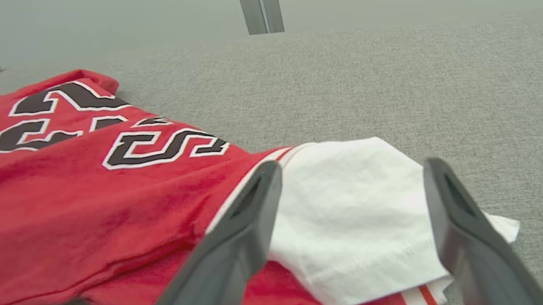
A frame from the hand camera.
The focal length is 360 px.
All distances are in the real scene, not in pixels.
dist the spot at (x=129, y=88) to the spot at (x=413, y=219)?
30.2 centimeters.
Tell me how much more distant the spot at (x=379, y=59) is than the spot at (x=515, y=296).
26.0 centimeters.
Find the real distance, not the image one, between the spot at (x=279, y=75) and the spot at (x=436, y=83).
13.7 centimeters.
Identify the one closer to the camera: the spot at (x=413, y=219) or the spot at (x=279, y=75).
The spot at (x=413, y=219).
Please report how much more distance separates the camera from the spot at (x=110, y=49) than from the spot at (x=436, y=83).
56.4 centimeters.
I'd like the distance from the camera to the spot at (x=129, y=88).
35.9 centimeters.
